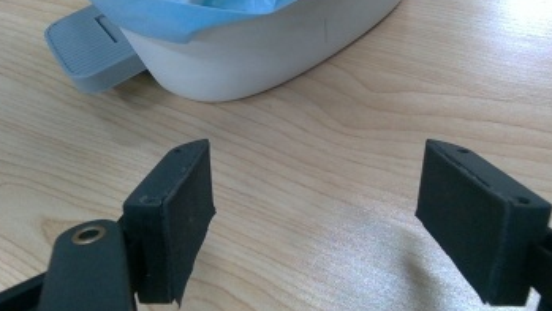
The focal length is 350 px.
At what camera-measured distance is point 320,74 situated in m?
0.175

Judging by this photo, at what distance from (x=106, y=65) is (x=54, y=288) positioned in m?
0.131

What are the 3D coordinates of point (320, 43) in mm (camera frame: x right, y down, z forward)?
(21, -54, 161)

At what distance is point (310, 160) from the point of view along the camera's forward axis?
147 mm

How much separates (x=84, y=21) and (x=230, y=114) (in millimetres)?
99

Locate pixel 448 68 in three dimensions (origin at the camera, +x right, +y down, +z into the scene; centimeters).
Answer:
(8.4, -4.3, 16.3)

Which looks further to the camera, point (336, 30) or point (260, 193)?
point (336, 30)

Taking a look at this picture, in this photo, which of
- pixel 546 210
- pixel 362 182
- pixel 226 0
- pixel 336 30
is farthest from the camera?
pixel 336 30

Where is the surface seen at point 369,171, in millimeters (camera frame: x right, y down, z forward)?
(38, 6, 139)

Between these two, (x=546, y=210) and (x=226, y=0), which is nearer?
(x=546, y=210)

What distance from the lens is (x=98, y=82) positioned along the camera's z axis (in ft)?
0.524

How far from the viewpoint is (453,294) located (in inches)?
4.29

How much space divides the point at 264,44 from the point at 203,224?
8.5 centimetres

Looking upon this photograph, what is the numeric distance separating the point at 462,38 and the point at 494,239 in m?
0.141

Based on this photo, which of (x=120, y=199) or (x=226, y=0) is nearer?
(x=226, y=0)

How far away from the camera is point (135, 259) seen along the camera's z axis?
0.068m

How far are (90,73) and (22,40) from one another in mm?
139

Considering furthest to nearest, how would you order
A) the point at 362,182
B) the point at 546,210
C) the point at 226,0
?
1. the point at 362,182
2. the point at 226,0
3. the point at 546,210

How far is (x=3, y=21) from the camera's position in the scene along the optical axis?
0.268 m

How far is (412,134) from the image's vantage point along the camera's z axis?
0.145 metres

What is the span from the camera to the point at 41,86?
21.0 centimetres

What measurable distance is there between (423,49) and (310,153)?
0.085 metres

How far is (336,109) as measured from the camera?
160 millimetres
